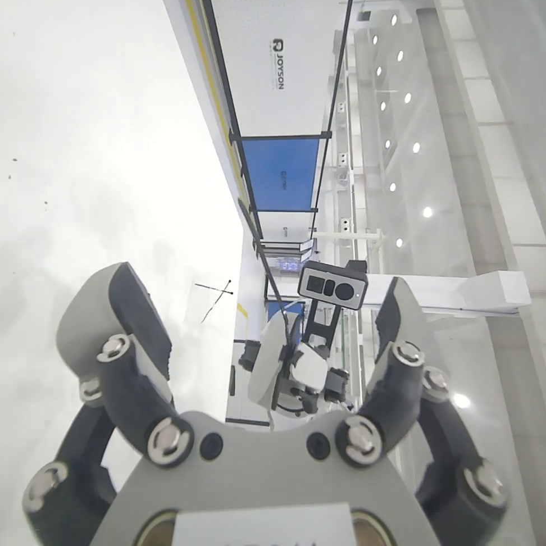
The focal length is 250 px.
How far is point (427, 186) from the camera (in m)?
3.63
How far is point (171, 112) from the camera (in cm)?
31.7
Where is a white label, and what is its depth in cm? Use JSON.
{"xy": [315, 524], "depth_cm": 4.6}
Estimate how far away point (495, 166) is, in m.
2.64
